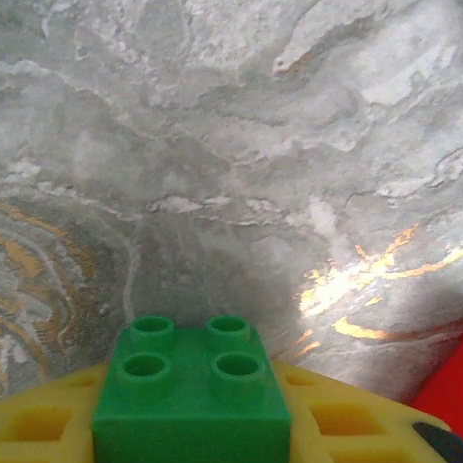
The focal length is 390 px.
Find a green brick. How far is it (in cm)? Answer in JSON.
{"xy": [192, 406], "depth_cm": 6.5}
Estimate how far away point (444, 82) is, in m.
0.082
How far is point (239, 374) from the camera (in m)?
0.075
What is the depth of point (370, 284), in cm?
9.2
